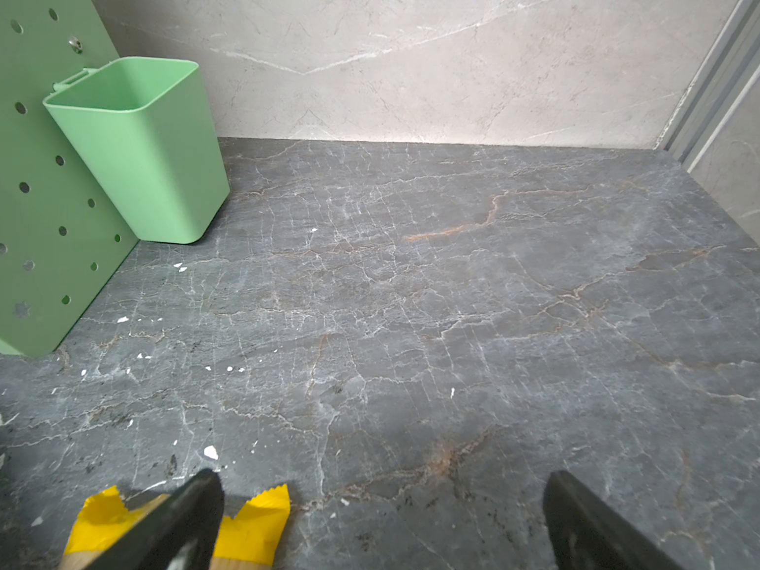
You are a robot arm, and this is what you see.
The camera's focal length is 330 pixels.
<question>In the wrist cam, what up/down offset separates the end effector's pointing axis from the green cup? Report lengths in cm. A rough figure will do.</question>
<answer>Estimate: 7 cm up.</answer>
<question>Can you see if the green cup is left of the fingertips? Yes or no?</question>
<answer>Yes.</answer>
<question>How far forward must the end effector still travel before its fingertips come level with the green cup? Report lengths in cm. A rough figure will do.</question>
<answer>Looks like 16 cm.</answer>
